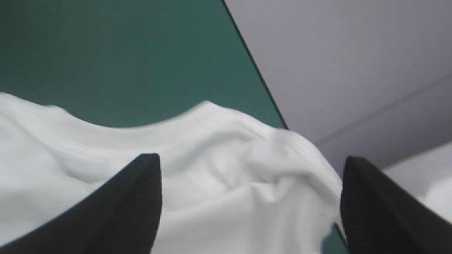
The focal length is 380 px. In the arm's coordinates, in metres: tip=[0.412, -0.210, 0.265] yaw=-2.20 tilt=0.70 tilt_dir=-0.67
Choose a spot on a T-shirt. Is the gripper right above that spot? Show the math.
T-shirt: at (234, 224)
Where the gripper would land: (238, 202)
Error right in the image ≈ -0.003 m
Error up in the image ≈ -0.017 m
Image right, in the arm's axes = (cos(yaw), sin(yaw)) = (cos(-2.20), sin(-2.20)) = (-0.589, -0.808)
Image up, in the arm's axes = (-sin(yaw), cos(yaw)) = (0.808, -0.589)
Move = error right * image right + error up * image up = -0.003 * (-0.589, -0.808) + (-0.017) * (0.808, -0.589) = (-0.012, 0.012) m
New position = tip + move = (0.412, -0.210) + (-0.012, 0.012) = (0.400, -0.198) m
Length of the move = sqrt((-0.012)^2 + 0.012^2) = 0.017 m
Lined up (within 0.02 m)? 0.017 < 0.02, so yes
